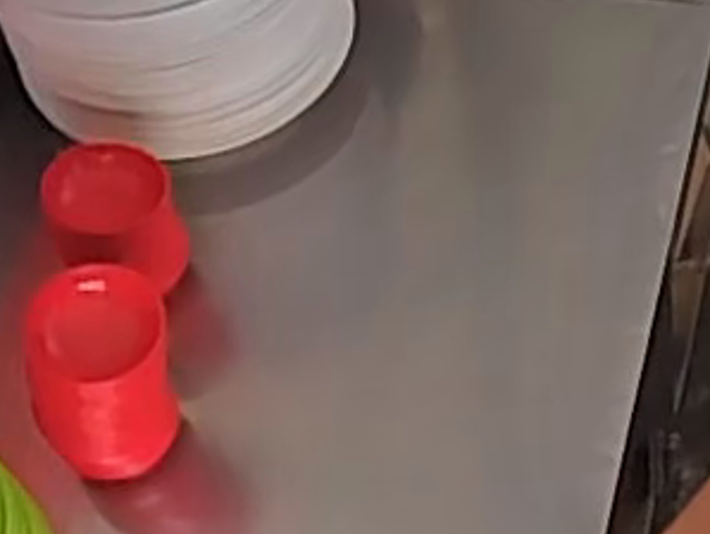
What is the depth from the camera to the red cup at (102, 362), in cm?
78.4
